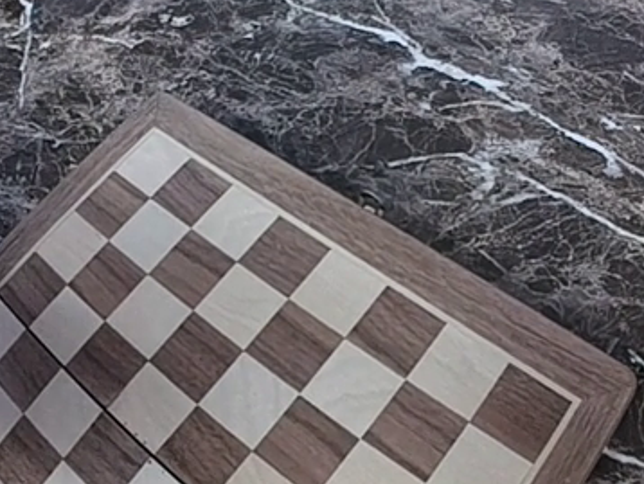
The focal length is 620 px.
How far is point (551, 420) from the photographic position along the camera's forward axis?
22.5 cm

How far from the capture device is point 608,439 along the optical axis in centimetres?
21.8

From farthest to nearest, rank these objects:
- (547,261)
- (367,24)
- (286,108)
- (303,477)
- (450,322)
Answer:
(367,24), (286,108), (547,261), (450,322), (303,477)

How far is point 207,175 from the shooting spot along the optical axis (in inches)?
11.93

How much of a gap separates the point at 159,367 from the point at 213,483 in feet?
0.182

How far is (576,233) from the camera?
0.291 meters

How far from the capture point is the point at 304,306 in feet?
0.860

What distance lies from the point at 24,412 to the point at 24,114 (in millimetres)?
219

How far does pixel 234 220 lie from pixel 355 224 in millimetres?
57

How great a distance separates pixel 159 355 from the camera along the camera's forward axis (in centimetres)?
25.7

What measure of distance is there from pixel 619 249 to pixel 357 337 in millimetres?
142

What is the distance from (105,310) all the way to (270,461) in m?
0.104

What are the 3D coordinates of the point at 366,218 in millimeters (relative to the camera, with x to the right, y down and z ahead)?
(20, -11, 280)

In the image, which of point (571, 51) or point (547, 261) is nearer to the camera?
point (547, 261)

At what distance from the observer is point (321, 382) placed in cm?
24.4

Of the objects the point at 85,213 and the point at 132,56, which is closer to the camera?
the point at 85,213

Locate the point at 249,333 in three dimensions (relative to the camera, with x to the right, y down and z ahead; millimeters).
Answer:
(-31, 39, 258)

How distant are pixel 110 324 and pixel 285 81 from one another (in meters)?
0.179

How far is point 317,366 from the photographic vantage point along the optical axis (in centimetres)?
24.8

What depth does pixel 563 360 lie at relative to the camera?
0.236 meters

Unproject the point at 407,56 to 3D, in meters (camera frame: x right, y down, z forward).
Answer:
(0.051, -0.113, 0.361)

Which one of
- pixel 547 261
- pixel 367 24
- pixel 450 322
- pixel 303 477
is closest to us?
pixel 303 477
